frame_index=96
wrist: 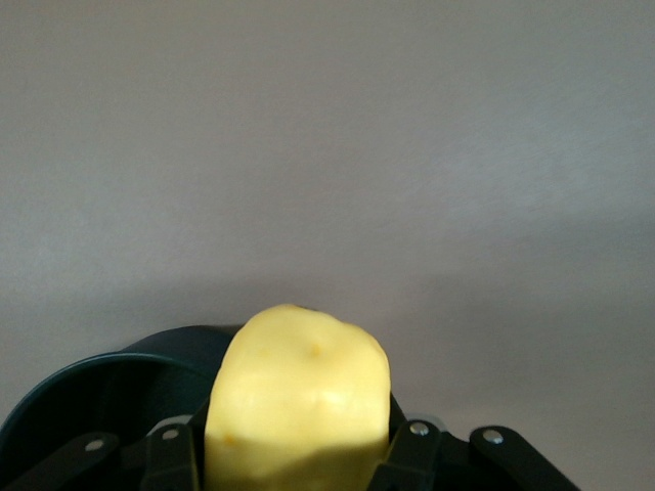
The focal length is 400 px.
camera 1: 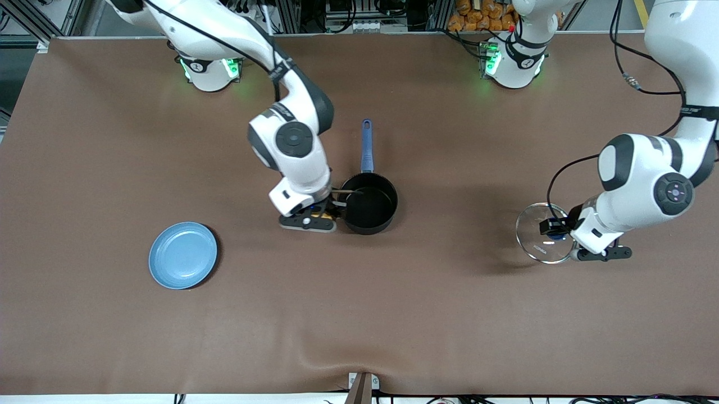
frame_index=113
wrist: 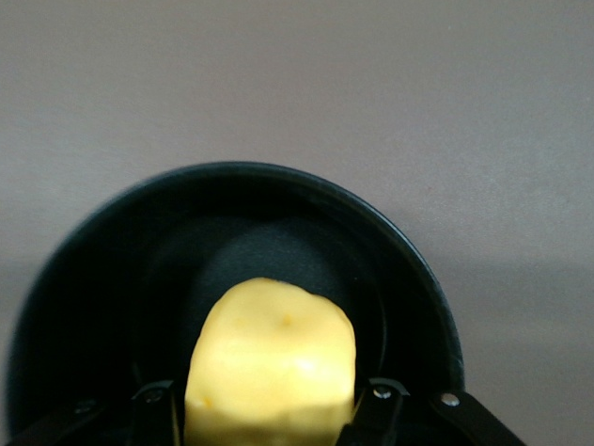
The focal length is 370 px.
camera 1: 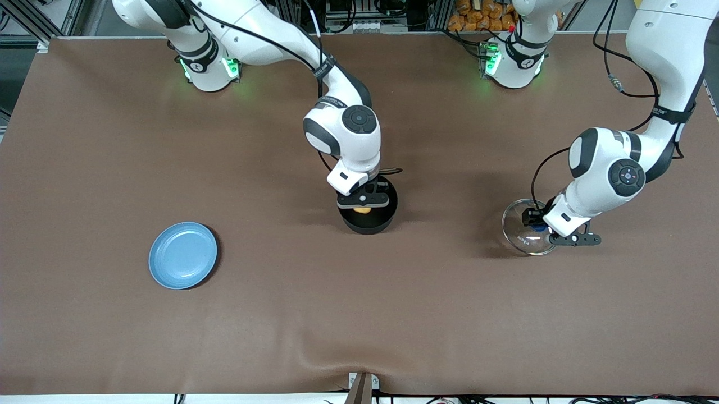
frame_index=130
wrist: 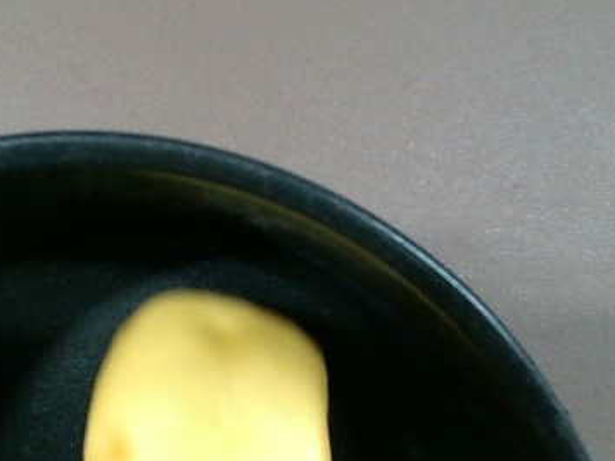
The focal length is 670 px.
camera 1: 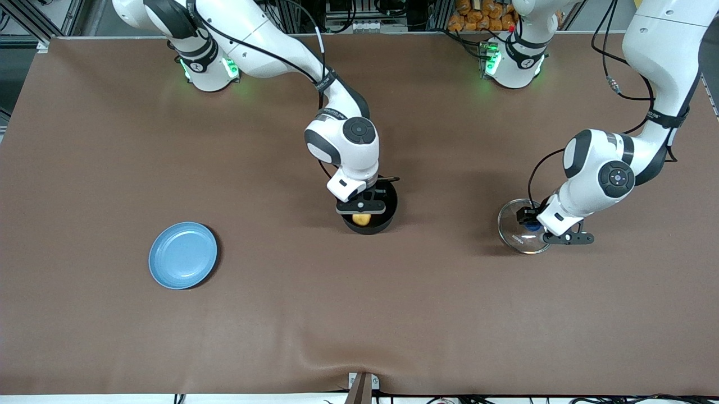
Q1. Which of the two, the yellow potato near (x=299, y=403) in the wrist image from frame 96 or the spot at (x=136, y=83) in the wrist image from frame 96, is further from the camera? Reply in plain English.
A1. Probably the spot at (x=136, y=83) in the wrist image from frame 96.

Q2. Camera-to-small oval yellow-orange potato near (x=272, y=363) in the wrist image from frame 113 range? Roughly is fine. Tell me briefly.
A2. 12 cm from the camera.

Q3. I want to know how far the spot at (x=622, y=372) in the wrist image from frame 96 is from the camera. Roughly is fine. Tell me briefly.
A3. Approximately 27 cm.

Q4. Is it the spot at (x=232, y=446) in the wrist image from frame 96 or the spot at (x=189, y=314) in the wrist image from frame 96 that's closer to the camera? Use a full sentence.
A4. It's the spot at (x=232, y=446) in the wrist image from frame 96.

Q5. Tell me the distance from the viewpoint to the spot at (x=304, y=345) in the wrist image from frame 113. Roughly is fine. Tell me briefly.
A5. About 12 cm from the camera.

